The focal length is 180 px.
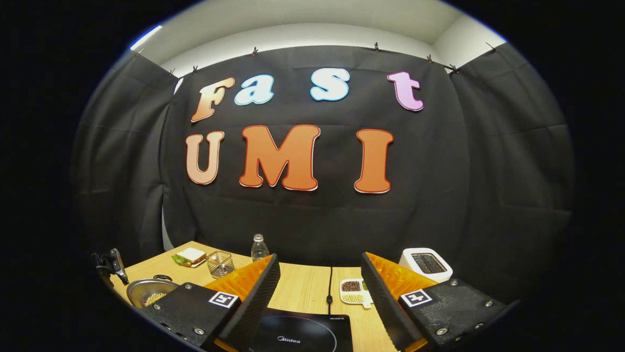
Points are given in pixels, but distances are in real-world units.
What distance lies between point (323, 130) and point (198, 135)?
0.663 m

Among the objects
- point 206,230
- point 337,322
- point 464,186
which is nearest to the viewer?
point 337,322

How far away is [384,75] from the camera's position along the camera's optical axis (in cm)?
66.5

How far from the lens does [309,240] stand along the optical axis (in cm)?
68.3

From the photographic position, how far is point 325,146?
0.677 metres

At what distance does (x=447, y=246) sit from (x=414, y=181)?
1.407ft

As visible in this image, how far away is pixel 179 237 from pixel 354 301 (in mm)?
1180

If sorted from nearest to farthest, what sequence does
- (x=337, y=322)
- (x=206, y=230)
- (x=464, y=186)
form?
(x=337, y=322) → (x=464, y=186) → (x=206, y=230)

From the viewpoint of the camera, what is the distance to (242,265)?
59.7cm

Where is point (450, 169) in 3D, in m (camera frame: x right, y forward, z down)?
(0.618, 0.618, -0.056)

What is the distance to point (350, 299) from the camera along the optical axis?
0.386 m

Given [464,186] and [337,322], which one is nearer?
[337,322]

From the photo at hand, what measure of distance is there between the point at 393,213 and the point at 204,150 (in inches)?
37.31

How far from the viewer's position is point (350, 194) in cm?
66.3

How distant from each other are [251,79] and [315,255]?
1009 millimetres

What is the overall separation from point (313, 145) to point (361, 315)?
67.5cm

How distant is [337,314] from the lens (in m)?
0.317

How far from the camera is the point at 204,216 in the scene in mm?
786

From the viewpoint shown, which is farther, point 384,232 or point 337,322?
point 384,232

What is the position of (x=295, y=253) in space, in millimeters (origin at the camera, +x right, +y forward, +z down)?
(-77, 692, 379)

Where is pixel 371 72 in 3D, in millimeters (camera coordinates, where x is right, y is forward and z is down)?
(273, 675, -573)

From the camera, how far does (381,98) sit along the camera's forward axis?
2.176 feet

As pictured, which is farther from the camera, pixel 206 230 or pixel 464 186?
pixel 206 230
